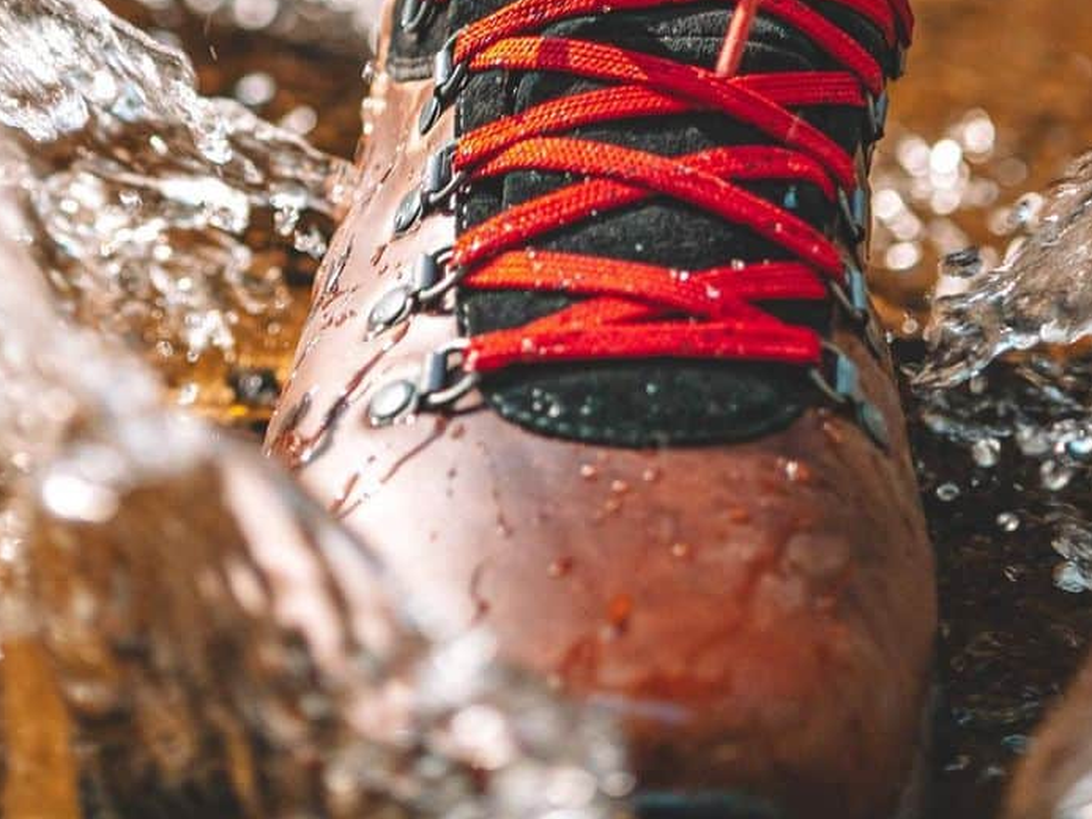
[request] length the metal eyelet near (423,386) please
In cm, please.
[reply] About 2.0 cm, I think.
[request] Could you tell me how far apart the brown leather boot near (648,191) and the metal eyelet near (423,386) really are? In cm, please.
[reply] Roughly 5.2 cm.
